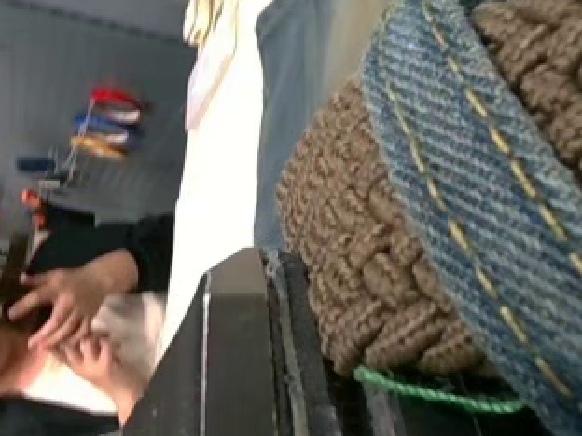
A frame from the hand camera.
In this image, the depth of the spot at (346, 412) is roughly 65 millimetres.
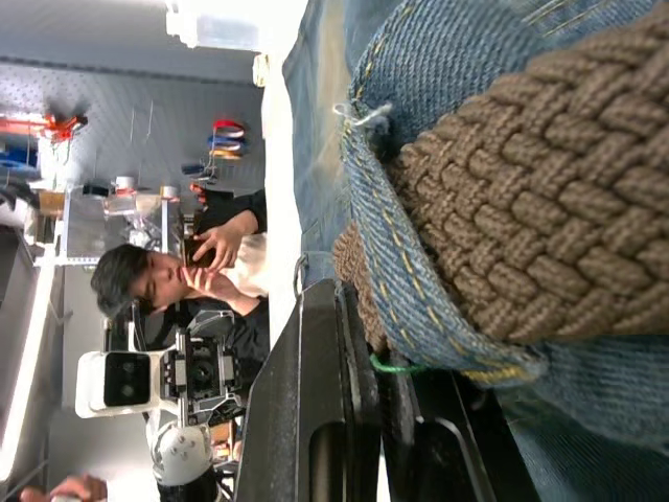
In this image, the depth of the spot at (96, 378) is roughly 285 millimetres.
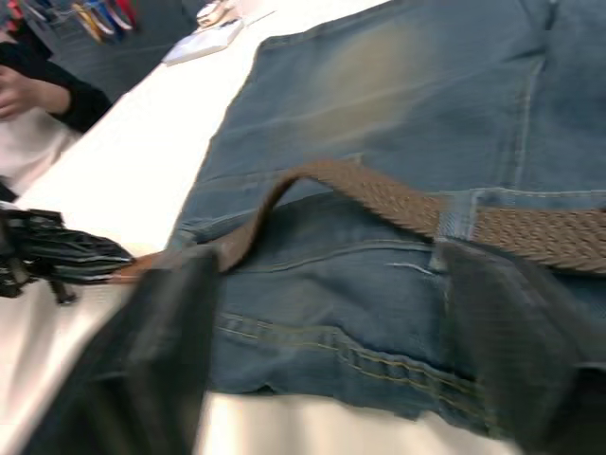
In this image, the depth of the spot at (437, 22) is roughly 315 millimetres.
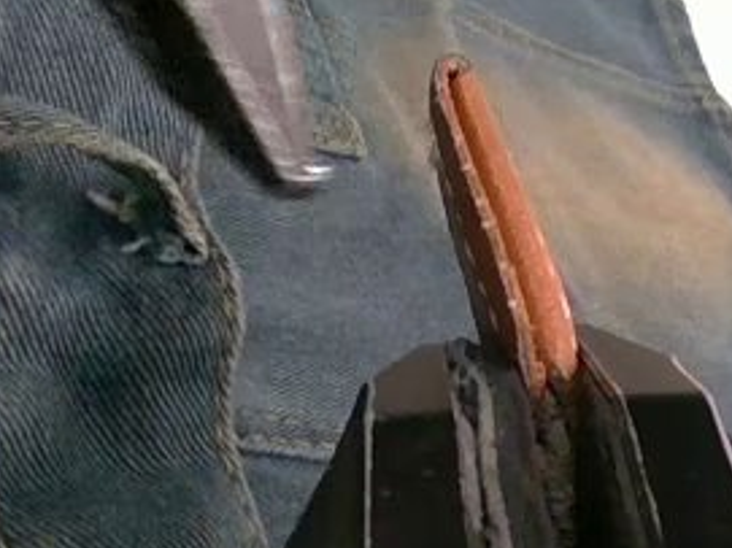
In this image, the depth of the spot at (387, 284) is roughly 222 millimetres.
